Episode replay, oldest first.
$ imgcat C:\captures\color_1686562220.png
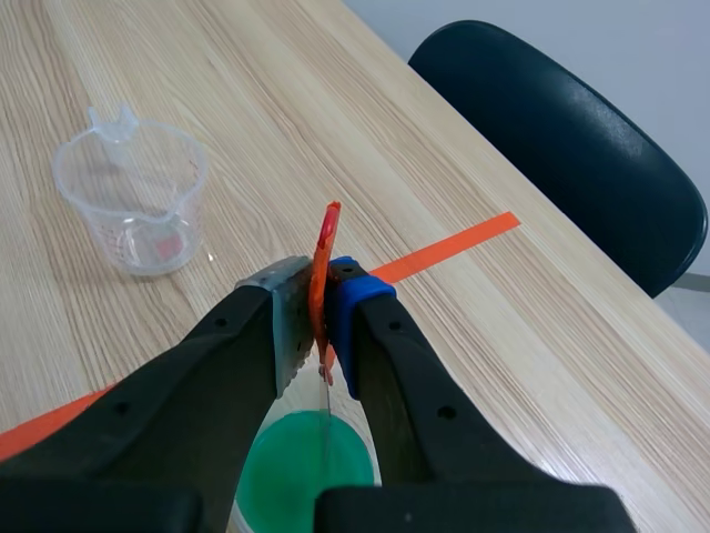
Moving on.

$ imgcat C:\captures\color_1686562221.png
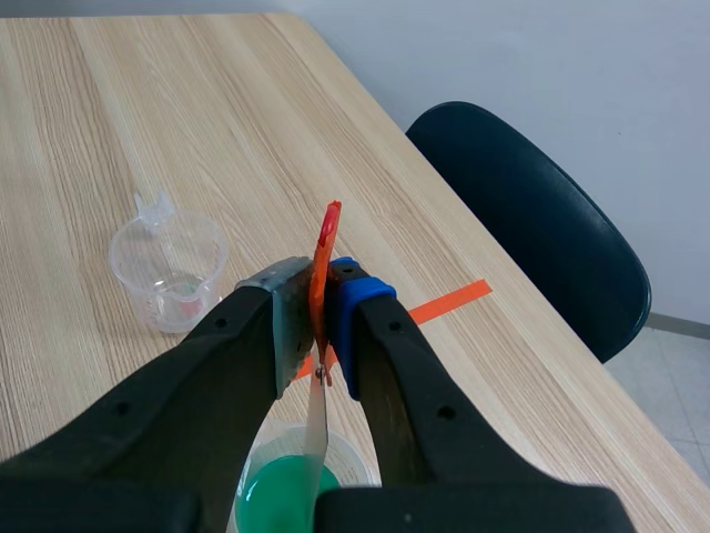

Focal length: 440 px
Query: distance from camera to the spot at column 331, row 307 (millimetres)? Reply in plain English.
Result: I'd estimate 118 mm.
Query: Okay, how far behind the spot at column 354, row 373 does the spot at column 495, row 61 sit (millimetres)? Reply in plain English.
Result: Around 752 mm, I think.
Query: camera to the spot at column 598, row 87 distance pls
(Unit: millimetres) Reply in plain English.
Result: Roughly 883 mm from the viewpoint.
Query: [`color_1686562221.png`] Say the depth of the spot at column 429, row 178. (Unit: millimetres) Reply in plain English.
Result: Maybe 630 mm.
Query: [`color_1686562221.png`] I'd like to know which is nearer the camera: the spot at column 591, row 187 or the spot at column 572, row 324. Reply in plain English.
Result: That's the spot at column 572, row 324.
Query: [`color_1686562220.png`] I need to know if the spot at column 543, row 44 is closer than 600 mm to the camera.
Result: no
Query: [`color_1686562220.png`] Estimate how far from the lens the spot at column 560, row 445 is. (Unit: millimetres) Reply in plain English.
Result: Looks like 326 mm.
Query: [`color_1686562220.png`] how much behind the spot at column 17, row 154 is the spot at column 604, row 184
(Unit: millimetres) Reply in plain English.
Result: Something like 110 mm.
